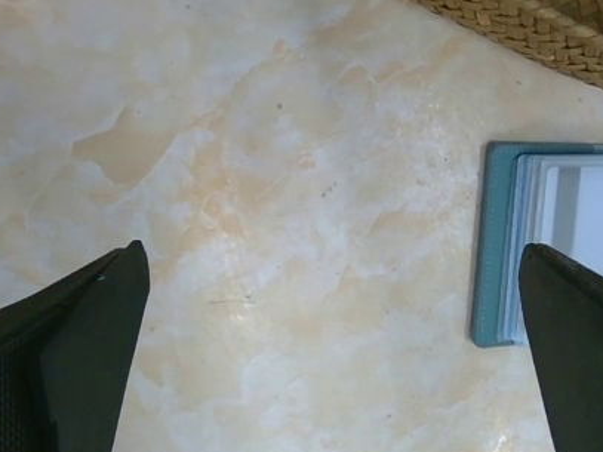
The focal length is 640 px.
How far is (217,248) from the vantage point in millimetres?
294

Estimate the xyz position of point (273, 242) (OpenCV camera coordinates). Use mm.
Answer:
(-13, 7, 298)

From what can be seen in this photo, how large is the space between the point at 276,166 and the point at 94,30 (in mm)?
96

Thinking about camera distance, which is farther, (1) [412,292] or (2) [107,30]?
(1) [412,292]

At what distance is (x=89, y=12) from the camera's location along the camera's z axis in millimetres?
259

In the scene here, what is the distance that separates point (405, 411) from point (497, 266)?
0.088 metres

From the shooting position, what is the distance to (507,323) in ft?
1.062

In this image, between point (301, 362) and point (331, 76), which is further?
point (301, 362)

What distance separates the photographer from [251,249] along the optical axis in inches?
11.69

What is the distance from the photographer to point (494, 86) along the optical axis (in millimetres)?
300

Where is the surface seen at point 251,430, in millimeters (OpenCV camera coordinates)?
(-24, 98, 319)

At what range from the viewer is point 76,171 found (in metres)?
0.274

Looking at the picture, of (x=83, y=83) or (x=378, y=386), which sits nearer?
(x=83, y=83)

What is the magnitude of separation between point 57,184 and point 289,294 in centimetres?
11.4

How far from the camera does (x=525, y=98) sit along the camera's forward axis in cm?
30.5

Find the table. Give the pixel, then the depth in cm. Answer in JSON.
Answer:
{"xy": [212, 150], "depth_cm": 28.2}

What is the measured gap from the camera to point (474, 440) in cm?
34.7

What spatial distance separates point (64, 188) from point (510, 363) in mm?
238
